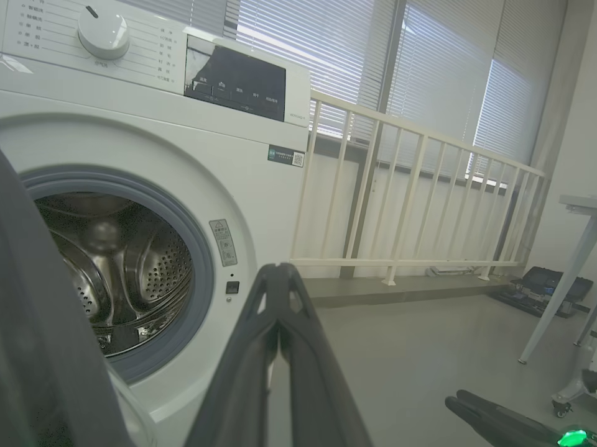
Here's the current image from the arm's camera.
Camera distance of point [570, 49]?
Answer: Point [570, 49] sits about 232.9 centimeters away.
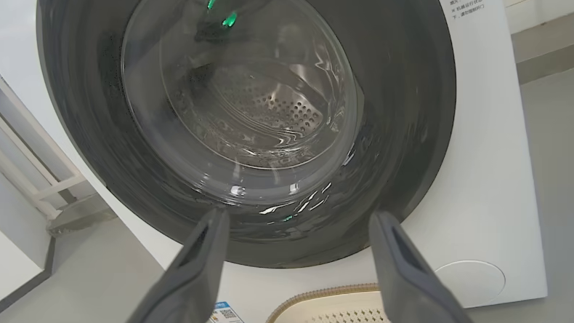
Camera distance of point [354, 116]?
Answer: Point [354, 116] sits about 41.7 centimeters away.
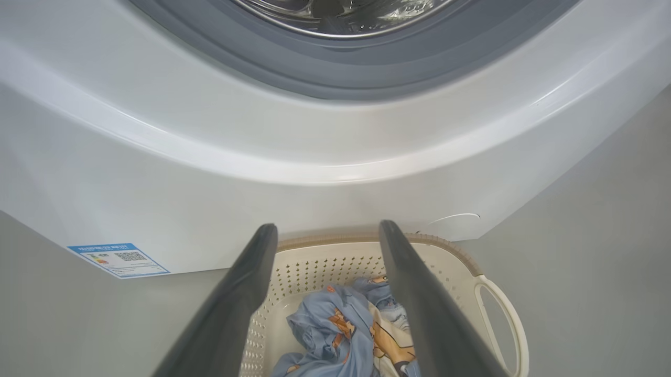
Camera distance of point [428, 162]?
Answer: Point [428, 162] sits about 25.3 centimeters away.
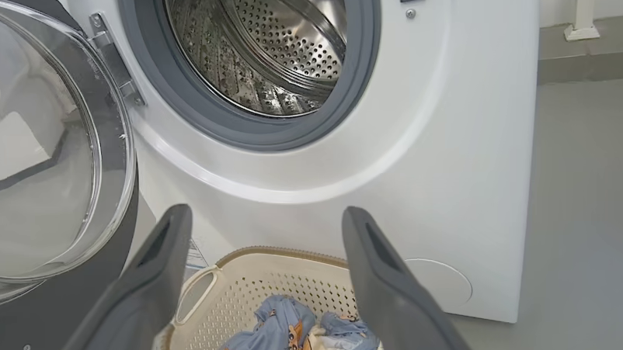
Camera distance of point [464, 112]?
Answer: Point [464, 112] sits about 37.2 centimeters away.
